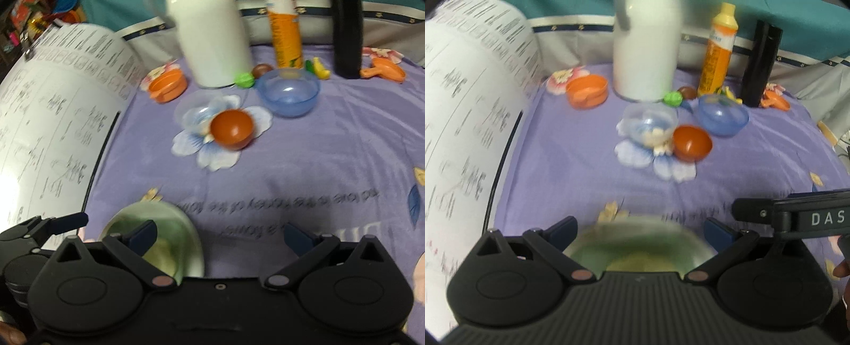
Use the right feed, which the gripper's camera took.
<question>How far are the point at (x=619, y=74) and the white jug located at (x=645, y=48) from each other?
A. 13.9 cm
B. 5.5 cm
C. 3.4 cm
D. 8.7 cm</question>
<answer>D. 8.7 cm</answer>
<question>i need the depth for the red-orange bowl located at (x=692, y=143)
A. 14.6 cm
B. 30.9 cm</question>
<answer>B. 30.9 cm</answer>
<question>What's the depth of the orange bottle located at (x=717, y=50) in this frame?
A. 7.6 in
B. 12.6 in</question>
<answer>B. 12.6 in</answer>
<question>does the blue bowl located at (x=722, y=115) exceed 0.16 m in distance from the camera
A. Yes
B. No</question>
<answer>A. Yes</answer>
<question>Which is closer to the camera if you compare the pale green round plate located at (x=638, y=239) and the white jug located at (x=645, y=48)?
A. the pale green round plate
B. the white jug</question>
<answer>A. the pale green round plate</answer>
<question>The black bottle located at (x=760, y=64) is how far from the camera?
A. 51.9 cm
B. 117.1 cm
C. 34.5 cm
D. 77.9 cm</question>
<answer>C. 34.5 cm</answer>
